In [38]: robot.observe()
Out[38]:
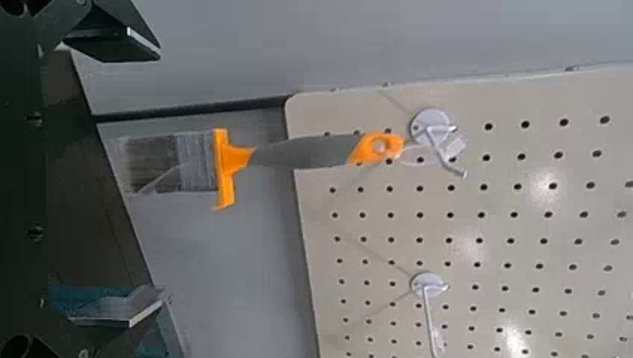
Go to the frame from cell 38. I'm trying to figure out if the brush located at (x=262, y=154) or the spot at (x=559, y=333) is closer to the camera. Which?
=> the brush located at (x=262, y=154)
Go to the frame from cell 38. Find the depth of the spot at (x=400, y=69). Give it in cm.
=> 30.3 cm
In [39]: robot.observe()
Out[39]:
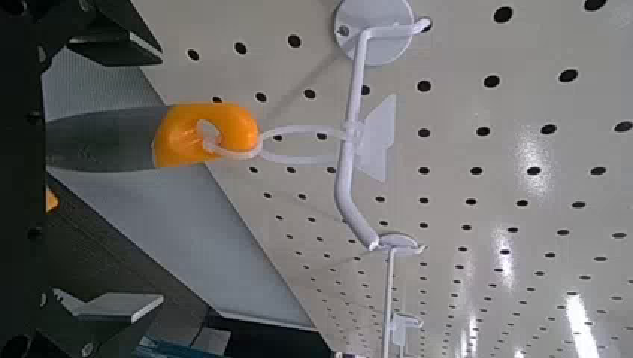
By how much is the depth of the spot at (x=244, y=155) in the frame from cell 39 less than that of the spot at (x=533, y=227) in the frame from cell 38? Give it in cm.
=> 20.4 cm
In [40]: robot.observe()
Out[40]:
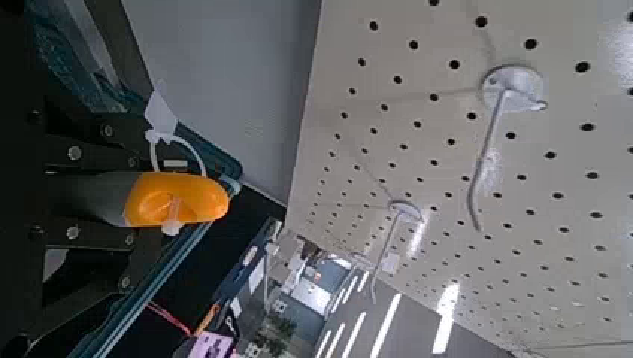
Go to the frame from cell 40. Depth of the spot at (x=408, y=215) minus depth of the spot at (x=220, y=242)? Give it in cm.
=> -125.9 cm
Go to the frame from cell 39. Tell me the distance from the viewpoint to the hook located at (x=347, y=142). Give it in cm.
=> 9.5 cm
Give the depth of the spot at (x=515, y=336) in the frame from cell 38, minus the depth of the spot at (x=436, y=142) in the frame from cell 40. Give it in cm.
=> 10.1 cm
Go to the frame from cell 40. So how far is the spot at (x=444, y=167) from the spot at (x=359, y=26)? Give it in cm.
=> 13.4 cm
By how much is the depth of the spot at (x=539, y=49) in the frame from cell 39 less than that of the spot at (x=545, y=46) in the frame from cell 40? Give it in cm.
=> 4.3 cm
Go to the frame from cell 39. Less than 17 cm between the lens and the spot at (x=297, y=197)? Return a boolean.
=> false
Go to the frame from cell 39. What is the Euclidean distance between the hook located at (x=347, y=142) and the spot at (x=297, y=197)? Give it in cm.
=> 15.2 cm
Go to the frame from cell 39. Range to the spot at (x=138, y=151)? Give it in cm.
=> 10.8 cm
